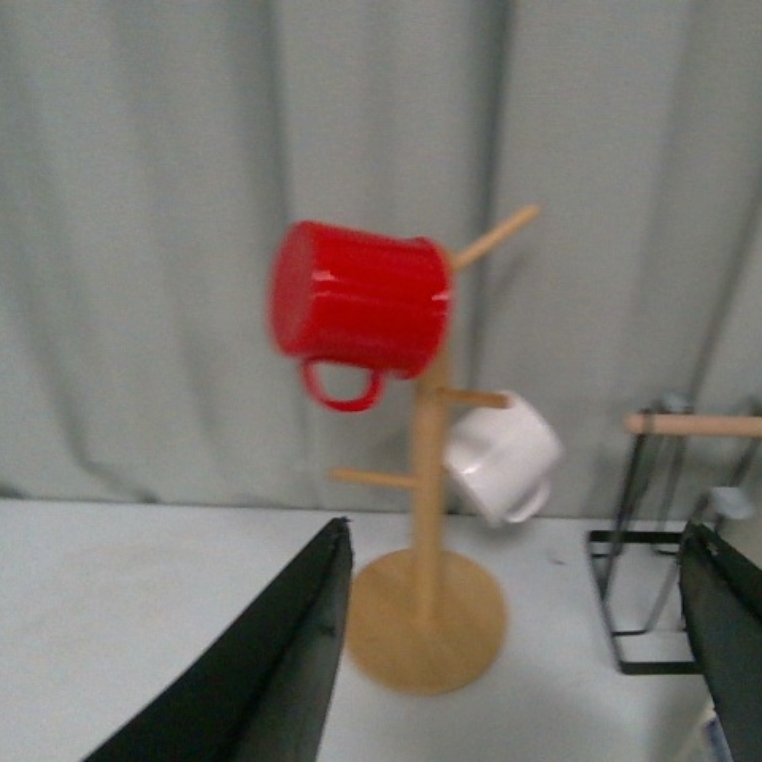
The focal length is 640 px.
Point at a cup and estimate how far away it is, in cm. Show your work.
Pixel: (504, 451)
Edge pixels: (460, 491), (551, 430)
Size in the image = sqrt((551 - 460)^2 + (491 - 430)^2) = 110 px
Physical size ≈ 7.0 cm
Depth = focal length * physical size / size in the image = 640 * 7.0 / 110 = 40.7 cm
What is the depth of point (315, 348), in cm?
29.4
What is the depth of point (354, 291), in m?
0.28
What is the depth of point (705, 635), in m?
0.09
